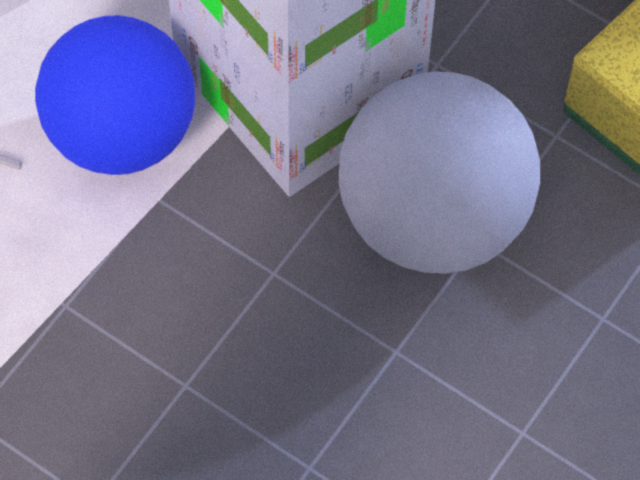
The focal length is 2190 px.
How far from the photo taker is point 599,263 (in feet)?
2.572

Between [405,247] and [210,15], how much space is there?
0.339 ft

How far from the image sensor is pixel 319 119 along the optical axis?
2.486 feet

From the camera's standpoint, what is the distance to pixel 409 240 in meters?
0.737

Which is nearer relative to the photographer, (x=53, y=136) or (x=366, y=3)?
(x=366, y=3)

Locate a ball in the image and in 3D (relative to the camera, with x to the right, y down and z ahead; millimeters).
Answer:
(115,95), at (-70, -50, 751)

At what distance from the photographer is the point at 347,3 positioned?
2.304ft

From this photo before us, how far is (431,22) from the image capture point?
2.482 feet

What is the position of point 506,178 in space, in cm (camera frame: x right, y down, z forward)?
(6.2, -2.1, 73.2)

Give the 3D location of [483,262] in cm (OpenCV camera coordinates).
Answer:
(5.6, 0.8, 75.6)

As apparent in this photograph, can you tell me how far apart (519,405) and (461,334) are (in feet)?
0.108

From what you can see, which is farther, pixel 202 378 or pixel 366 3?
pixel 202 378

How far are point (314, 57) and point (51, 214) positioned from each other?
0.427ft

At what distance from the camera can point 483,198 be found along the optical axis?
2.391ft

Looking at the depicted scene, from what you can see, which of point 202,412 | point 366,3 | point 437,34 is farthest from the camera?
point 437,34

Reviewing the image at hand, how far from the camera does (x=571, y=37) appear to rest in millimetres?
825

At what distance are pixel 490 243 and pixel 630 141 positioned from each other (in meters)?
0.079

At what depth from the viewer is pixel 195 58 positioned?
31.16 inches
